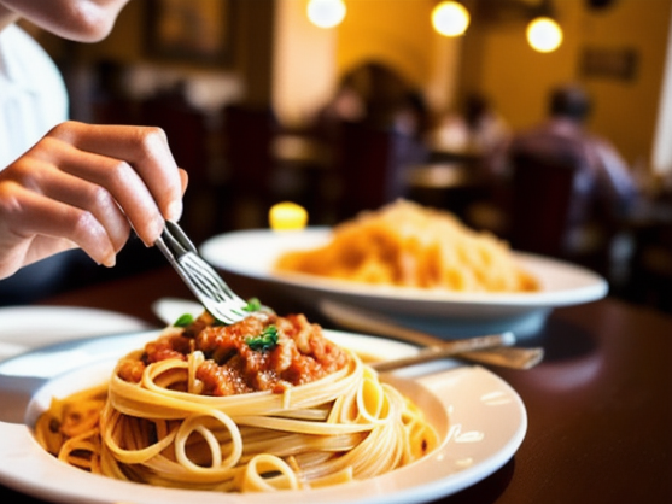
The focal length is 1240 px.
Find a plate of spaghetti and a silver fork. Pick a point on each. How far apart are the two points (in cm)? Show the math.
Plate of spaghetti: pixel (232, 426), depth ≈ 59.6 cm
Silver fork: pixel (200, 275), depth ≈ 64.4 cm
Difference in the image plane ≈ 7.5 cm
Depth difference = 64.4 - 59.6 = 4.8 cm
Total distance = √(difference in the image plane² + depth difference²) = √(7.5² + 4.8²) = 8.9 cm
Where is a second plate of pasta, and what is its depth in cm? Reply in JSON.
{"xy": [407, 299], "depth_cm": 87.2}
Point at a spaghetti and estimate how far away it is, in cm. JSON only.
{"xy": [238, 412], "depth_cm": 60.2}
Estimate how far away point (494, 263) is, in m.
1.04
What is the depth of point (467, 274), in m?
1.01
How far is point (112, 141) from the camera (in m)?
0.59
